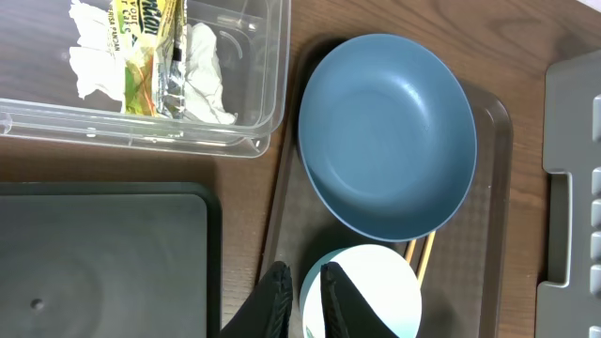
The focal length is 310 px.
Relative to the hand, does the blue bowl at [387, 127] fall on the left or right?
Right.
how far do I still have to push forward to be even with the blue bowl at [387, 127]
260 mm.
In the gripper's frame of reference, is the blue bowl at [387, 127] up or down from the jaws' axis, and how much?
36 mm down.
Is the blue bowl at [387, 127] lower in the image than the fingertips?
No.
